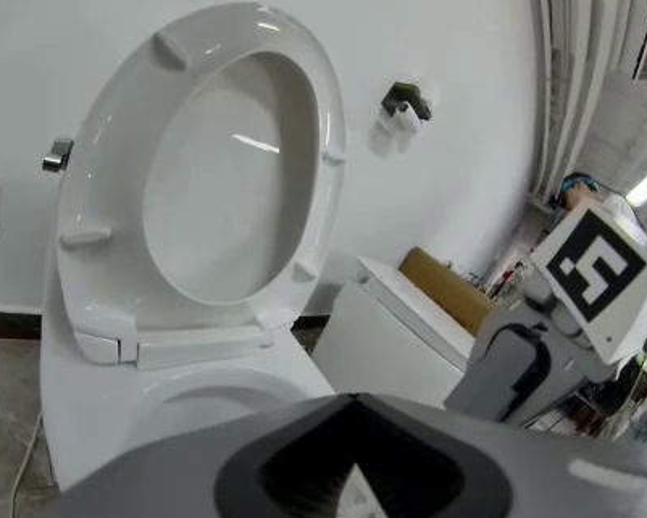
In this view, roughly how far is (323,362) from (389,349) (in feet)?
1.058

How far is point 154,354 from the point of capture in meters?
0.240

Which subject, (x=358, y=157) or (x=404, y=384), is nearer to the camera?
(x=404, y=384)

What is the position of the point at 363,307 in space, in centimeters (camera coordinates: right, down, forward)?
(14.6, 17.6, 86.0)

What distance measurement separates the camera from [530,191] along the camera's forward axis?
3002mm

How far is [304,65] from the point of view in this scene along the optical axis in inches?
11.00

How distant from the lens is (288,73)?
0.936ft

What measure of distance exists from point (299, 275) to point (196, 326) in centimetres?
17.6

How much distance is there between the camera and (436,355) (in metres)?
0.664

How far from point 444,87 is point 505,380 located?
1.166m

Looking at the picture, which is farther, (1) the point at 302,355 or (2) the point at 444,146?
(2) the point at 444,146

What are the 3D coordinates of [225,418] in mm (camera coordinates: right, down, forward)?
(-177, 273, 359)

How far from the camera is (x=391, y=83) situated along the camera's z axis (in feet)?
2.371

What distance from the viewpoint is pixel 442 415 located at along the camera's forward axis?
7.4 cm

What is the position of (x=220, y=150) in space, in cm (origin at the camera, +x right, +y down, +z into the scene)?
(-13.5, -14.2, 29.8)

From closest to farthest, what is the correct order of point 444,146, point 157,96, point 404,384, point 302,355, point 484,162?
point 157,96 < point 302,355 < point 404,384 < point 444,146 < point 484,162

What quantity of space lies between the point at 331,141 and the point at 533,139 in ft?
9.516

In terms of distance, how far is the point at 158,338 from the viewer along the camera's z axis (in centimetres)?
24.8

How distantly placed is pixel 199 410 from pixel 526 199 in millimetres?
4602

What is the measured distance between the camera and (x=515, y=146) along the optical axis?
1705 mm

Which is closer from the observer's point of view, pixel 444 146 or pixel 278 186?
pixel 278 186

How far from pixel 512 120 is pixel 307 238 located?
80.37 inches

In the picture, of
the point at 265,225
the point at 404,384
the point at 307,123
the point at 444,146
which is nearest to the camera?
the point at 307,123
